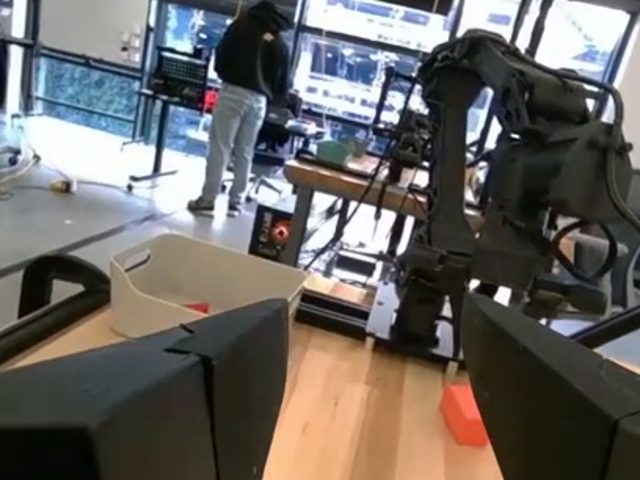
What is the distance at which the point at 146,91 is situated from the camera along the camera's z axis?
444.5cm

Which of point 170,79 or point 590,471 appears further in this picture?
point 170,79

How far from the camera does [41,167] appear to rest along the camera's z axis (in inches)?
164.87

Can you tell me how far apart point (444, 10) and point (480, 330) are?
192.13 inches

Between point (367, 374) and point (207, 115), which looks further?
point (207, 115)

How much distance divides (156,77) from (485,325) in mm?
4779

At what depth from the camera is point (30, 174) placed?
3.945m

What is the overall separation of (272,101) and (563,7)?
2.633 m

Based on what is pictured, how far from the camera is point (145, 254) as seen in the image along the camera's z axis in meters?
0.618

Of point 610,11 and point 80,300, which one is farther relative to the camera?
point 610,11

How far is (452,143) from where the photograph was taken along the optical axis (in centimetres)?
65.6

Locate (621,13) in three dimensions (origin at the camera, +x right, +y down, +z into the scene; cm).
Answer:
(253.2, -190.0, 413.4)

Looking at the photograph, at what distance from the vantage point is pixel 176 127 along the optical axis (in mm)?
4839

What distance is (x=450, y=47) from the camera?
0.643 metres

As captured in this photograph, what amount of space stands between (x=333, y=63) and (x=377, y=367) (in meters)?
4.346

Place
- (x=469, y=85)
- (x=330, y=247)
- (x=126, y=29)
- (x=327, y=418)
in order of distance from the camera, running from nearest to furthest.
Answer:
(x=327, y=418) < (x=469, y=85) < (x=330, y=247) < (x=126, y=29)

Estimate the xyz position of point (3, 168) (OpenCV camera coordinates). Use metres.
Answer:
(-2.405, -0.545, 3.864)

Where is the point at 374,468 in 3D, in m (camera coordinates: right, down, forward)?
(0.047, 0.197, 0.440)

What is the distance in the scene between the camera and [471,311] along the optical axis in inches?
3.96

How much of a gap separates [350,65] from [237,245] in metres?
2.141

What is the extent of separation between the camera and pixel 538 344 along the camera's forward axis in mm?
79

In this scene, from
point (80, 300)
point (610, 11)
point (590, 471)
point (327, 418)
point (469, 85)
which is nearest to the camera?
point (590, 471)

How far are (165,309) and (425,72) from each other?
452 millimetres
